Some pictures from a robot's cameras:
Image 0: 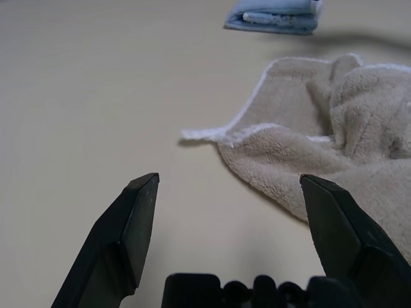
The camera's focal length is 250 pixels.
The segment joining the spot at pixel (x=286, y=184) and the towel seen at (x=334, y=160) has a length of 4.7 cm.
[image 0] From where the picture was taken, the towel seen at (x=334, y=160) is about 22.4 cm away.
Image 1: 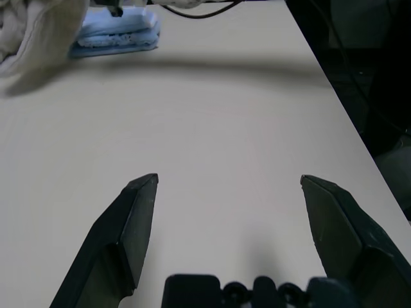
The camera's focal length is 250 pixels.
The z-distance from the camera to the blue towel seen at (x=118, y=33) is 43.1 cm.
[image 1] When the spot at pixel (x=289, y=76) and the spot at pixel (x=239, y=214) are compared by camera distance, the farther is the spot at pixel (x=289, y=76).
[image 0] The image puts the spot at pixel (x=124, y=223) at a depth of 8.1 cm.
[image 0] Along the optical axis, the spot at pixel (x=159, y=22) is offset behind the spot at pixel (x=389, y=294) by 47.3 cm.
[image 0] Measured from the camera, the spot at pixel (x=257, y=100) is 33.1 cm away.
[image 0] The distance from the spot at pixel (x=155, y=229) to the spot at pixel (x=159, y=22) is 48.1 cm.
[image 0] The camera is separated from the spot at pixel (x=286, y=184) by 22.5 cm.
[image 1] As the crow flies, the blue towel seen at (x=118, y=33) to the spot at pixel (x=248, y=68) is 22.9 cm.
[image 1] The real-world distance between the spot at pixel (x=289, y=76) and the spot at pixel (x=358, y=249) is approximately 36.2 cm.
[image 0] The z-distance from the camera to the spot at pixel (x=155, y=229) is 21.3 cm.
